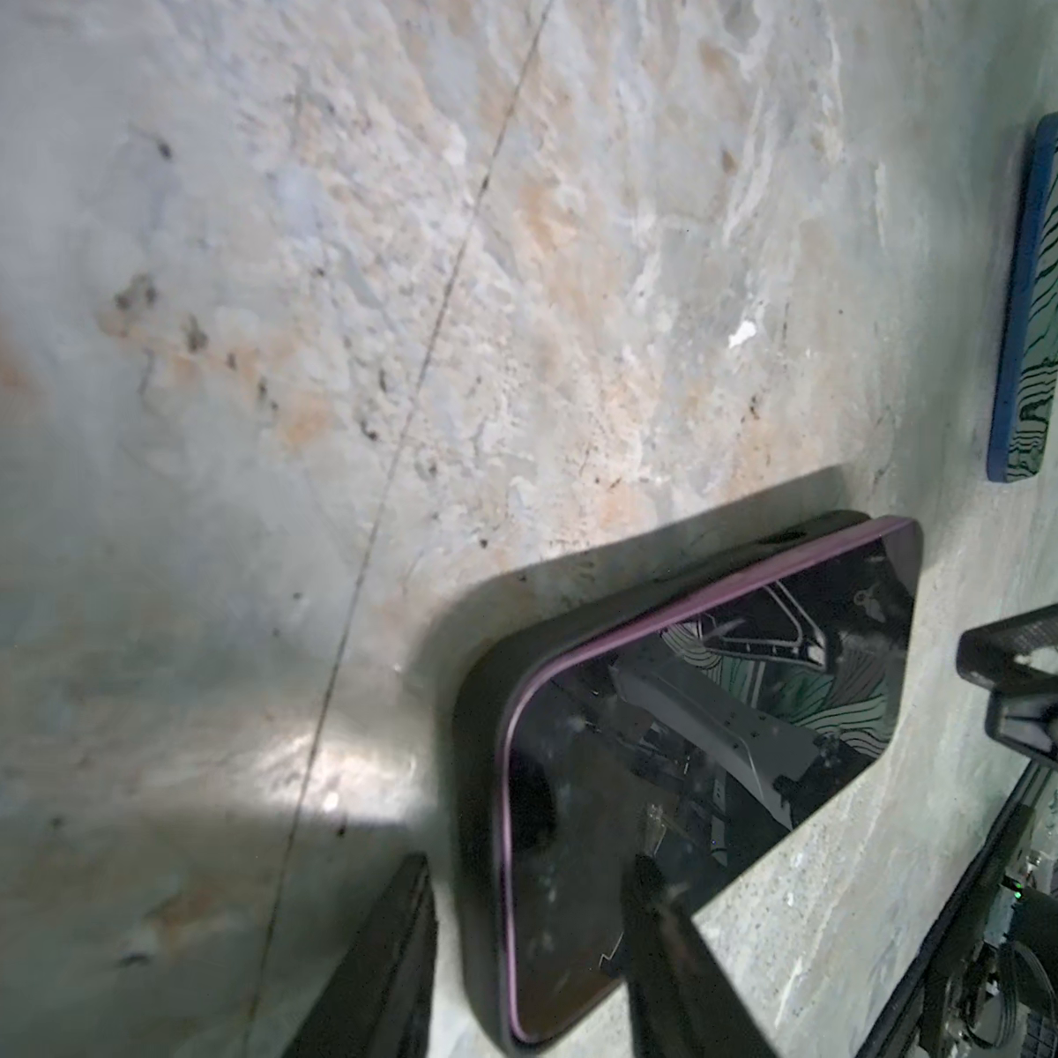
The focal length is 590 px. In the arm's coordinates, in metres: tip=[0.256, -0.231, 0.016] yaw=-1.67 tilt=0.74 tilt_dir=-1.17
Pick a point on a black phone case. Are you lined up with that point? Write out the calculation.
Black phone case: pixel (477, 733)
Spot straight below the gripper: (516, 887)
Error right in the picture ≈ -0.004 m
Error up in the picture ≈ 0.024 m
Picture right, in the arm's axes = (cos(yaw), sin(yaw)) = (cos(-1.67), sin(-1.67)) = (-0.099, -0.995)
Picture up, in the arm's axes = (-sin(yaw), cos(yaw)) = (0.995, -0.099)
Move = error right × picture right + error up × picture up = -0.004 × (-0.099, -0.995) + 0.024 × (0.995, -0.099) = (0.024, 0.002) m
Goal = tip + move = (0.256, -0.231) + (0.024, 0.002) = (0.280, -0.229) m
Length of the move = √(0.024² + 0.002²) = 0.024 m
Lined up (within 0.02 m)? 0.024 ≥ 0.02, so no
